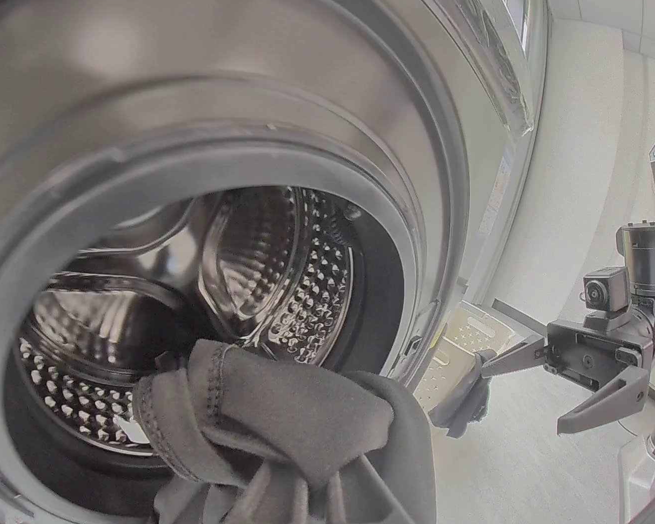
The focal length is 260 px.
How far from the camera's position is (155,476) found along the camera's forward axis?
0.165 metres

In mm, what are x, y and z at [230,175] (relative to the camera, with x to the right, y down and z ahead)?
(-33, -31, 86)

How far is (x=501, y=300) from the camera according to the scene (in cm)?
197.4

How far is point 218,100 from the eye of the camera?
0.254ft

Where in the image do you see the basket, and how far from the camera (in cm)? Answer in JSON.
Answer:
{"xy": [472, 325], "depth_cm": 87.1}

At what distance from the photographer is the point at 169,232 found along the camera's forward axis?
325 millimetres

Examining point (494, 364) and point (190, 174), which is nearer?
point (190, 174)

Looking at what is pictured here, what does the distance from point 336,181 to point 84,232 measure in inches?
3.98

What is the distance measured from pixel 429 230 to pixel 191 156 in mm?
179

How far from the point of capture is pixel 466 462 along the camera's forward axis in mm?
603

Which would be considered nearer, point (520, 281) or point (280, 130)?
point (280, 130)

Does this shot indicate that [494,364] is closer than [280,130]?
No

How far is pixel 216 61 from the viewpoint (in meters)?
0.071

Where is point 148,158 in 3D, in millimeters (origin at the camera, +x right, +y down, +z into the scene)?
(-54, -33, 67)

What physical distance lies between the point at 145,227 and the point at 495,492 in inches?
40.67

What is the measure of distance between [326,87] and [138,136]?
7.6 cm

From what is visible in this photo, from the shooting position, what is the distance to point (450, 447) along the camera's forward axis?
25.72 inches

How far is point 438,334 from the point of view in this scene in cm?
31.4

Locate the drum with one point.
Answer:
(251,273)
